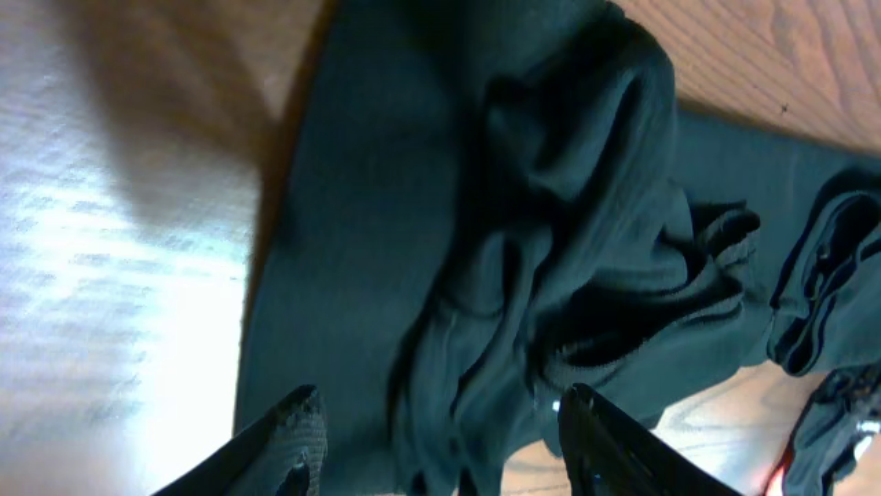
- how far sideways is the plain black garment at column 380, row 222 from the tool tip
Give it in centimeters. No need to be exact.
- Something like 2 cm left.
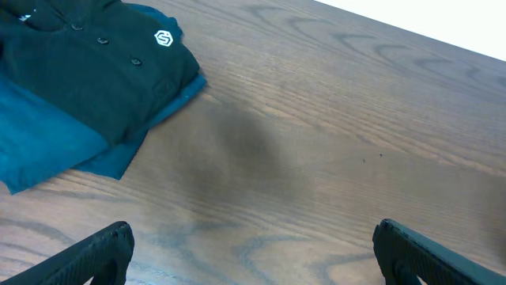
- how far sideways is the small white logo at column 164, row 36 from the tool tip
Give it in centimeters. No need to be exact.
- Something like 12 cm left.
